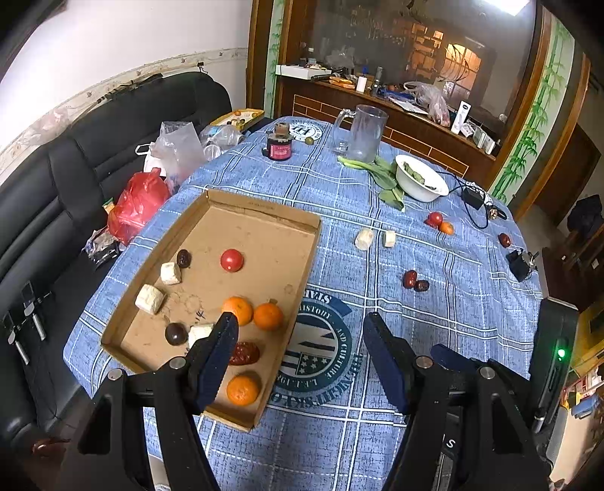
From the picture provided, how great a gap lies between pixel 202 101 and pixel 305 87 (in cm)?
55.9

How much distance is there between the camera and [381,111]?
1.483 ft

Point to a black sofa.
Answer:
(56, 178)

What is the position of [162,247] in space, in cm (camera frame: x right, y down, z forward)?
(-19.8, -1.0, 28.9)

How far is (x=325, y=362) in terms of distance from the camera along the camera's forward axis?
252 mm

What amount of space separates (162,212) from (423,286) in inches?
17.92

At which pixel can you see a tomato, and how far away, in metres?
(231, 260), 0.293 metres

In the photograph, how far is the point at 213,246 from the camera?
33.3cm

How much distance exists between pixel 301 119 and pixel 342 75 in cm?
63.8

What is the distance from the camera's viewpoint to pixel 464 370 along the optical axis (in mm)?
154

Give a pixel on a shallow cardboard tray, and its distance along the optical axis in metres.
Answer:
[264,215], 0.376 metres

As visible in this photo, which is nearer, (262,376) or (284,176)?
(262,376)

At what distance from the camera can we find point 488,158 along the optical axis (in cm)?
72.1

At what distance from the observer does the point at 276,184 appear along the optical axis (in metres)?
0.41

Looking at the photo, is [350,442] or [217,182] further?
[217,182]

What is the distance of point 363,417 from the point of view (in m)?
0.21

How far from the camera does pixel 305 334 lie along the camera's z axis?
0.27 meters

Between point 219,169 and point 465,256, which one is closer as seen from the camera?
point 465,256

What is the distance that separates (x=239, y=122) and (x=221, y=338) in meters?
1.24

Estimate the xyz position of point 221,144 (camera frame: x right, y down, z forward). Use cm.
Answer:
(-36.6, -50.1, 93.0)
